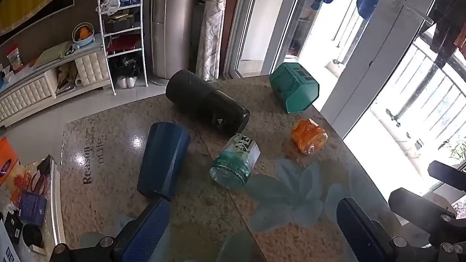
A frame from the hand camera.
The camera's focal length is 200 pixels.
> Determine whether the dark blue cup at (164, 160) or the black tumbler at (207, 100) is closer to the camera. Answer in a sentence.
The dark blue cup is nearer the lens.
> Could you tell me how far apart the black tumbler at (207, 100) and the dark blue cup at (164, 160) really are (mm)? Tell me briefly.
About 143 mm, straight-line.
> How wide does the green hexagonal cup at (295, 86) measure (mm)? Answer in a sentence.
My estimate is 129 mm.
